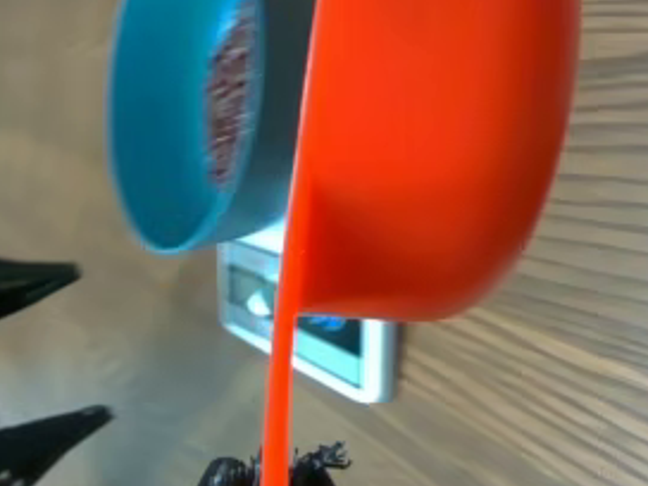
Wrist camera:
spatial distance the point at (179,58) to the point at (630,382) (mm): 294
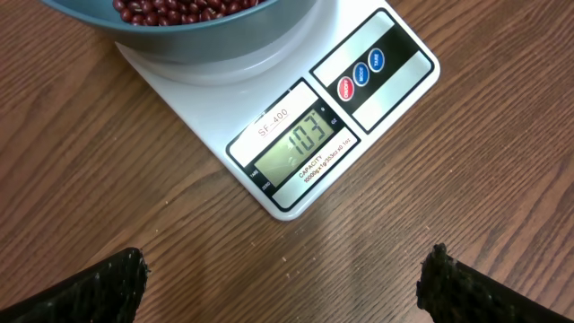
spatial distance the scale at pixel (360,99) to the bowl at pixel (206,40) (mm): 105
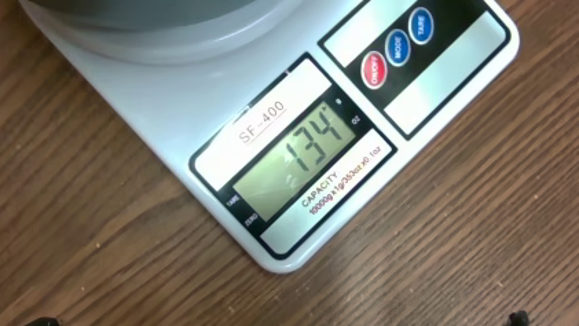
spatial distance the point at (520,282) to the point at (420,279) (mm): 44
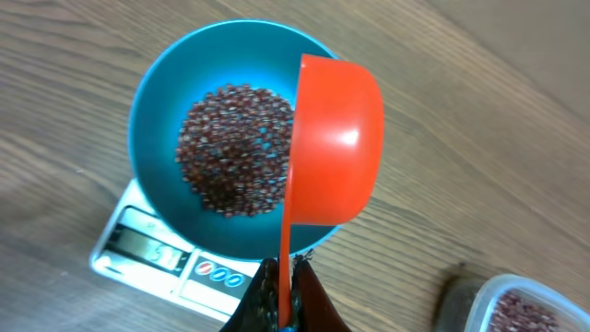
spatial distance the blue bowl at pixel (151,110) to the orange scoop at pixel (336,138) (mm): 156
